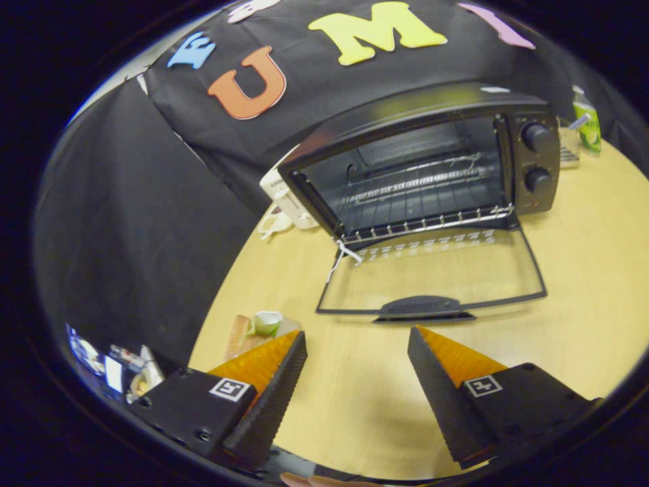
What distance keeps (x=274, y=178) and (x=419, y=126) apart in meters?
0.27

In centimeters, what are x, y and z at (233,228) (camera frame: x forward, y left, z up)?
(89.5, 39.2, 7.7)

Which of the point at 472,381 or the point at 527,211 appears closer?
the point at 472,381

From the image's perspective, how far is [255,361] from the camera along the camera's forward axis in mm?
98

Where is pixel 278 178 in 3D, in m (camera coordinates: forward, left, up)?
(0.361, 0.081, 0.128)

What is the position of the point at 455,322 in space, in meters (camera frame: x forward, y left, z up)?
(0.185, -0.132, -0.094)

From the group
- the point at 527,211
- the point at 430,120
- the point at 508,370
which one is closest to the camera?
the point at 508,370

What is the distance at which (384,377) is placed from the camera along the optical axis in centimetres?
17.8

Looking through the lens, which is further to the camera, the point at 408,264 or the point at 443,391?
the point at 408,264

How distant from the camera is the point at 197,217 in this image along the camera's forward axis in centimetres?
78.4

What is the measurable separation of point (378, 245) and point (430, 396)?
0.27m

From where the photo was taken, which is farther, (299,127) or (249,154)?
(249,154)

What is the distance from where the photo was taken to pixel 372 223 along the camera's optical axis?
31.4cm

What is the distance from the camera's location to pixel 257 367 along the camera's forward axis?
92 millimetres

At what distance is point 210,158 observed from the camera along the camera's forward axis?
0.77 metres

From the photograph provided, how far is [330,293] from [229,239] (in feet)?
2.35

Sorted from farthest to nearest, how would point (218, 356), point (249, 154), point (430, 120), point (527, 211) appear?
point (249, 154) > point (218, 356) > point (527, 211) > point (430, 120)

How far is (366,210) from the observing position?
0.34 m

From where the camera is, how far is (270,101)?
21.79 inches

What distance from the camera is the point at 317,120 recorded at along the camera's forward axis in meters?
0.57

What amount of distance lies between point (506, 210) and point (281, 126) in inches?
26.55

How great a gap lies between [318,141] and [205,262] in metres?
0.78

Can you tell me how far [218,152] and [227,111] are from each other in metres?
0.20
